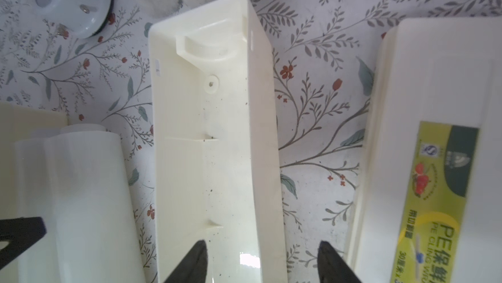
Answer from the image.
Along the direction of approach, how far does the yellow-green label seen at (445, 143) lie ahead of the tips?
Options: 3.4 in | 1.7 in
1.7 in
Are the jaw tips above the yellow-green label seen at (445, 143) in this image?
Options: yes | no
no
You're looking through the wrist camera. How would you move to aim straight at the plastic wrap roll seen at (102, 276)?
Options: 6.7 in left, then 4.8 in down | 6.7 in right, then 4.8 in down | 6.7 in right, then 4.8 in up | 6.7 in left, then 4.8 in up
6.7 in left, then 4.8 in down
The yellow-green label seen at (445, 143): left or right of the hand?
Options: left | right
right
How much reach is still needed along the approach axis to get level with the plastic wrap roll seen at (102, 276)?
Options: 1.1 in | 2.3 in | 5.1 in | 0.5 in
2.3 in
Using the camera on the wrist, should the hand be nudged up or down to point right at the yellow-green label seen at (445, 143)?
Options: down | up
up
